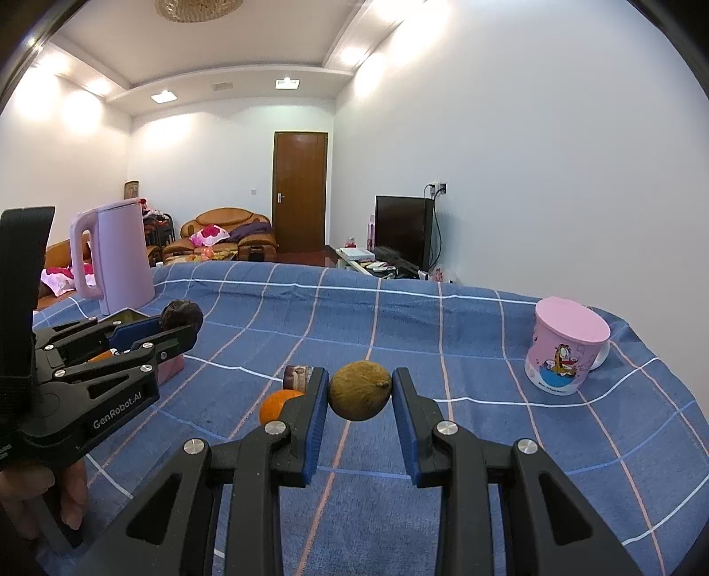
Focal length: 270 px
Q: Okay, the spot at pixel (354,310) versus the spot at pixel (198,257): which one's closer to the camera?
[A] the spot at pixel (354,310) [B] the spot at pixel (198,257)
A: A
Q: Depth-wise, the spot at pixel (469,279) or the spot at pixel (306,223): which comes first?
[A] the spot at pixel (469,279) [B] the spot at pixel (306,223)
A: A
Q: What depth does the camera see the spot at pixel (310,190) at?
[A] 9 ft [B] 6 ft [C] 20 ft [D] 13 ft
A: D
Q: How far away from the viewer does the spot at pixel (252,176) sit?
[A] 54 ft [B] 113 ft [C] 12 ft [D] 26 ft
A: C
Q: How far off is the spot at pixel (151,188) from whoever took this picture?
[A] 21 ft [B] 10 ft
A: B
